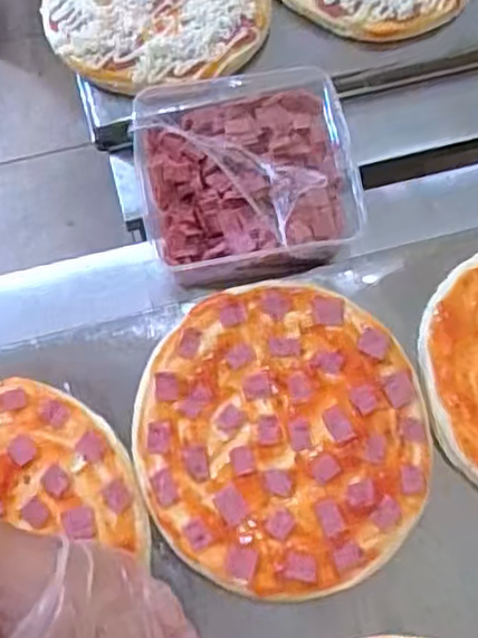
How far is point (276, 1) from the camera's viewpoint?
659mm

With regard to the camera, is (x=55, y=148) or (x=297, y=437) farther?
(x=55, y=148)

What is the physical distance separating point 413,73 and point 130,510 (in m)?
0.45

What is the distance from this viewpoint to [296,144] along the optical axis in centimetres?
60.2

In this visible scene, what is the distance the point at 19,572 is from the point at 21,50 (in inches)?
59.42

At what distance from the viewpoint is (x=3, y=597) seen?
0.38 metres

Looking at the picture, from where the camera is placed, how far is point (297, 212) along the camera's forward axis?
1.920 feet

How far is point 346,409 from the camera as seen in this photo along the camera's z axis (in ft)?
1.80

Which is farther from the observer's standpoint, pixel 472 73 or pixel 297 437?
pixel 472 73

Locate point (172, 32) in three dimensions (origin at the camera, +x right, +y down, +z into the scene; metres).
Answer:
(-0.058, -0.249, 0.623)

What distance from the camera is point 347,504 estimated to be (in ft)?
1.75

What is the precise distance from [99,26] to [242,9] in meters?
0.13

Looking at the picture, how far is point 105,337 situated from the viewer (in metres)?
0.57

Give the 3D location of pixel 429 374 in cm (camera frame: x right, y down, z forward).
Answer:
(13.7, 3.8, 55.9)

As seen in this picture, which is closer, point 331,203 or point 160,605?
point 160,605

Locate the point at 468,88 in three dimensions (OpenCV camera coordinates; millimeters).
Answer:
(220, -220, 696)

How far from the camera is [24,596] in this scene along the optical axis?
0.39m

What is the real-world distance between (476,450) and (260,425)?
15.1 centimetres

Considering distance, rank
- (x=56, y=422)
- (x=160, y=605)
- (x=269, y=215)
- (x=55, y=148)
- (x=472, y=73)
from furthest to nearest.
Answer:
1. (x=55, y=148)
2. (x=472, y=73)
3. (x=269, y=215)
4. (x=56, y=422)
5. (x=160, y=605)

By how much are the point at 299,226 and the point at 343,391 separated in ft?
0.43

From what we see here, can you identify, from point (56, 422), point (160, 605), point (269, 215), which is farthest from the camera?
point (269, 215)

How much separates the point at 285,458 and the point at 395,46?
1.242 feet

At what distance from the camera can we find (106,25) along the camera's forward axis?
2.025 feet
